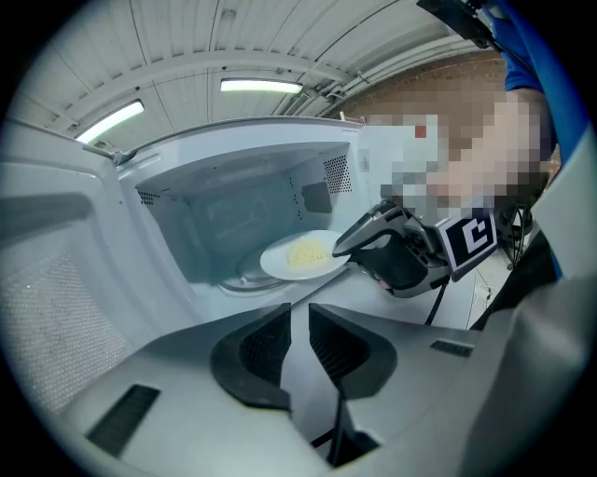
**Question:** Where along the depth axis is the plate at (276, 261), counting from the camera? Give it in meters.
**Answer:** around 0.220 meters

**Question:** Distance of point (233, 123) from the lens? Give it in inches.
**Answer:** around 4.4 inches

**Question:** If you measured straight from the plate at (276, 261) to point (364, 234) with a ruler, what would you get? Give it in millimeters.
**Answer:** around 136 millimeters

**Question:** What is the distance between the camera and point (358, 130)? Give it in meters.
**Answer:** around 0.195 meters

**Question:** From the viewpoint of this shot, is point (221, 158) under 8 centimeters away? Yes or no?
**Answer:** no

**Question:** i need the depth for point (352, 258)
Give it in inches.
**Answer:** around 7.4 inches

